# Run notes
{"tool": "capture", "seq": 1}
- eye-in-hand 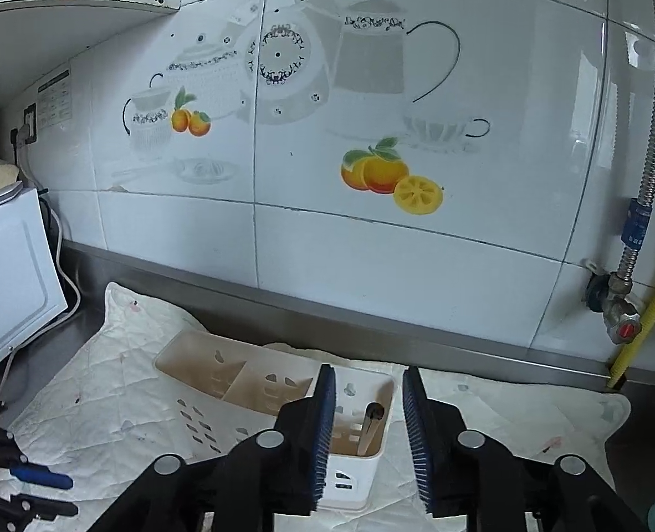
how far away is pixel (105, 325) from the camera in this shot 50.7 cm
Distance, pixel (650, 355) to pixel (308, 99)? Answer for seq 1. 48.3 cm
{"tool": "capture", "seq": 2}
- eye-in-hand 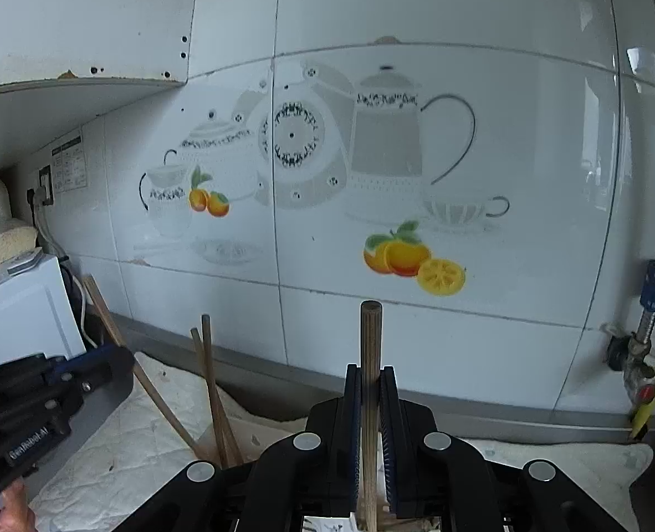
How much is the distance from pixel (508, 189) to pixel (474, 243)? 6.0 cm
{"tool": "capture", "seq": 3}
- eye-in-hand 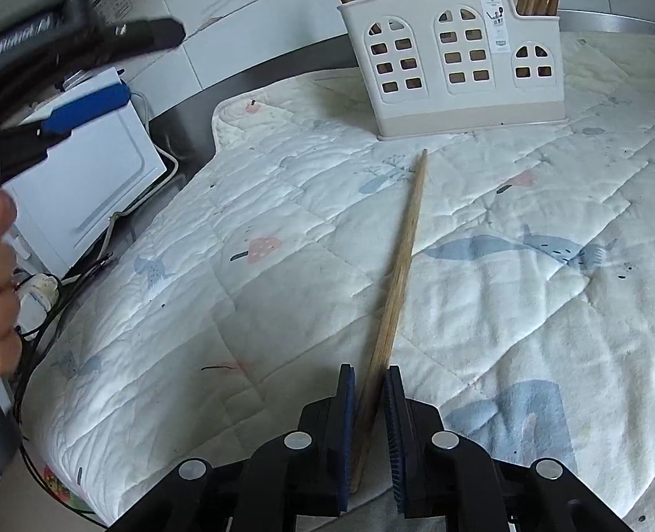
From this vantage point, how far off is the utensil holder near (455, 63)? 24.5 cm
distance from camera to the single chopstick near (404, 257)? 17.0 cm
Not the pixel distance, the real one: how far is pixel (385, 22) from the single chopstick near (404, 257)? 21.9 cm
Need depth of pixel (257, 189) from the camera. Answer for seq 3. 32.6 cm
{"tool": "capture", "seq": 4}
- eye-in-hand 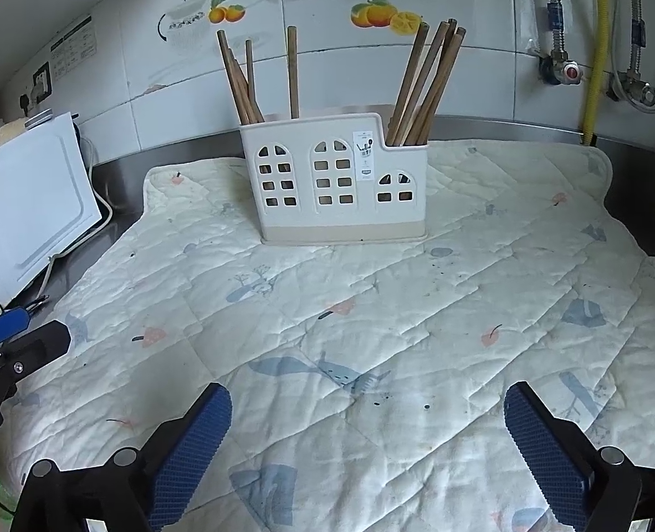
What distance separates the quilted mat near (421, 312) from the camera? 27.0 cm
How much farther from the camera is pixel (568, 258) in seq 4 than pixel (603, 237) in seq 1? 5.3 cm
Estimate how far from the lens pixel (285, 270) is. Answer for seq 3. 20.3 cm
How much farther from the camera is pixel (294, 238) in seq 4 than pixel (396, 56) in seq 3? 13.4 cm
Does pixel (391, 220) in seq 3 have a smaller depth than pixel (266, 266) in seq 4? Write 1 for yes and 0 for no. 1
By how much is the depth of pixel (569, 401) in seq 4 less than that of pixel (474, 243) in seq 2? 11.8 cm
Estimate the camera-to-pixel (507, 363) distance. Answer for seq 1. 32.1 cm
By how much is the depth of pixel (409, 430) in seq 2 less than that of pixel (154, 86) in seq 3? 47.0 cm
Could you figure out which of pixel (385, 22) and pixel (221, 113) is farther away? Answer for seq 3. Pixel (221, 113)
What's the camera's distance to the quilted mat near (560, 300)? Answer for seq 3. 12.0 cm
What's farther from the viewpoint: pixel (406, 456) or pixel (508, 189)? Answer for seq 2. Pixel (508, 189)
